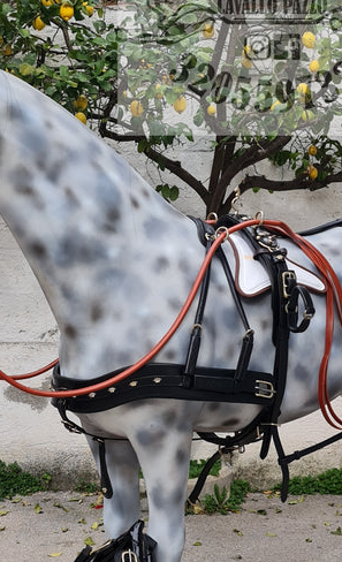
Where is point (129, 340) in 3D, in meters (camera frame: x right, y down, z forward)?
(-0.12, 0.17, 2.35)

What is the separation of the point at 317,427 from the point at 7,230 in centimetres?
239

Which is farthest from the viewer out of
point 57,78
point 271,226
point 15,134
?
point 57,78

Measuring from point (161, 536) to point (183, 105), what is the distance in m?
2.35

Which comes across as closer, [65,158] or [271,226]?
[65,158]

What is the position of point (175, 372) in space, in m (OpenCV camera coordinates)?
(0.01, 0.27, 2.37)

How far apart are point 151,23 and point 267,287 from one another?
223 cm

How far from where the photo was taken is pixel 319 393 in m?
2.77

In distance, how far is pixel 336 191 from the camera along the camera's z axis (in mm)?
5197

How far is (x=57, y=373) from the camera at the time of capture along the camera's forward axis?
8.14 feet

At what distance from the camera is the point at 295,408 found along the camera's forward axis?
2733 mm

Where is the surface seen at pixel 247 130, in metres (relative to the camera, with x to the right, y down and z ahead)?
(0.44, -0.86, 4.53)

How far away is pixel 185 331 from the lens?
241 centimetres

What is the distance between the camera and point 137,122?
15.4 ft

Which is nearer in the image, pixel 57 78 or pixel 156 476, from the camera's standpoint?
pixel 156 476

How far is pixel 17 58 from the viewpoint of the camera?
176 inches

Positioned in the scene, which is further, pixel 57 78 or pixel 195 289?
pixel 57 78

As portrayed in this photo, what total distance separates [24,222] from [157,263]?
0.42 m

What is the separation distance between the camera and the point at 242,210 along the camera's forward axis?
203 inches

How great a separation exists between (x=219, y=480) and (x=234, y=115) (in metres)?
2.22

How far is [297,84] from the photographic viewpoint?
14.5 feet

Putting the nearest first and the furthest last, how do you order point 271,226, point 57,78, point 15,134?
point 15,134 → point 271,226 → point 57,78

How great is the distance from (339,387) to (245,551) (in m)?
1.71
